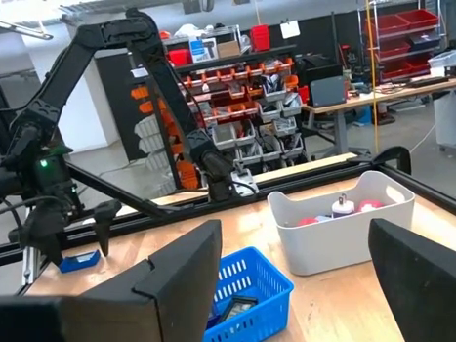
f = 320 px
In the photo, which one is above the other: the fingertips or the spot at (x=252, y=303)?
the fingertips

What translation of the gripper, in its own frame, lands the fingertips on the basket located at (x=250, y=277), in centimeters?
2.9 to the left, 22.1 down and 25.4 forward

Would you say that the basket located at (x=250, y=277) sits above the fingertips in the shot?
no

